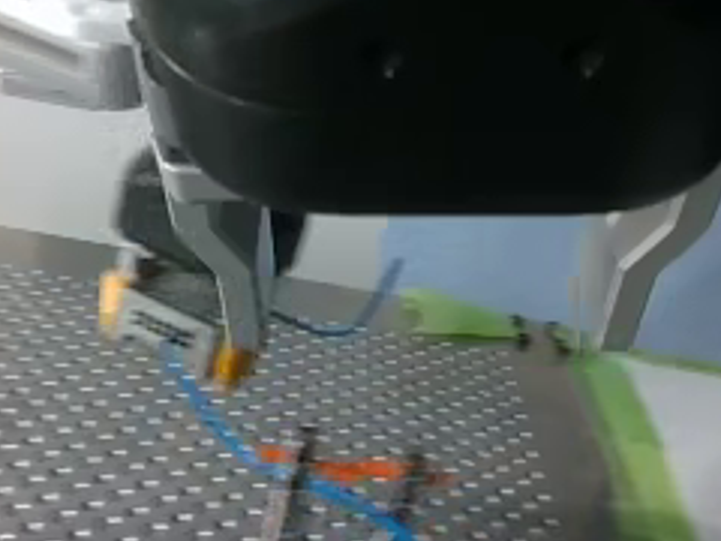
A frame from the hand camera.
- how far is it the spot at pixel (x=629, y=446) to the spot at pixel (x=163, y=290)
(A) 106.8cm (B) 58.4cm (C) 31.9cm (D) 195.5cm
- C
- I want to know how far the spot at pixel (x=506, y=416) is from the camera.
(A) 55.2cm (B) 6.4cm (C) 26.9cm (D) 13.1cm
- A
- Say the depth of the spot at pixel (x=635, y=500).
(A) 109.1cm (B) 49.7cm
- B
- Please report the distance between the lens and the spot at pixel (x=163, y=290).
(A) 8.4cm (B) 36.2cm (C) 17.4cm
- B
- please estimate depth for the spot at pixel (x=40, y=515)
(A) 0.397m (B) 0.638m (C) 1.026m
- A
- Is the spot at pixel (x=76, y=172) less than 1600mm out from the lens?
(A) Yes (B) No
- A
